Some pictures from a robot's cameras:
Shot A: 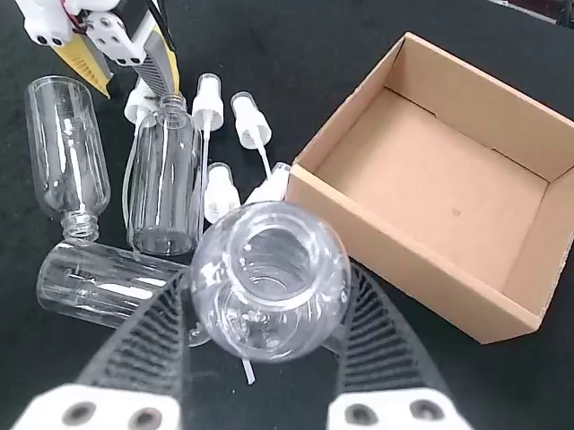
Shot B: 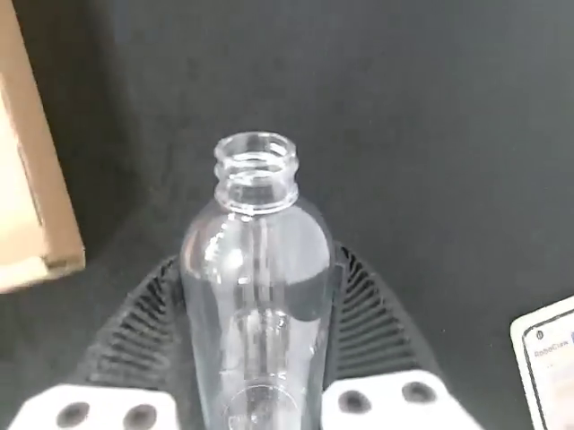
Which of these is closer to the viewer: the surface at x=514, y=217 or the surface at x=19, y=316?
It's the surface at x=19, y=316.

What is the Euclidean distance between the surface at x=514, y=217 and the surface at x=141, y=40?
It's about 21.4cm.

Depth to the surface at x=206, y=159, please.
19.7cm, roughly.

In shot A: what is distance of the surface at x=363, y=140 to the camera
Its depth is about 30.3cm.

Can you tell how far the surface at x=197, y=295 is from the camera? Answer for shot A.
That's 11.5cm.

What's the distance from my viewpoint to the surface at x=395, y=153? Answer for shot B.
Looks like 21.4cm.

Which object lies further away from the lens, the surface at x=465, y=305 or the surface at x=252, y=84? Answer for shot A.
The surface at x=252, y=84, by depth.

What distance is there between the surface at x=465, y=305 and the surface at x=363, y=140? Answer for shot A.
It's about 13.5cm.

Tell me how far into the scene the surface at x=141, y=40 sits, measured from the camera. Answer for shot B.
That's 19.2cm.

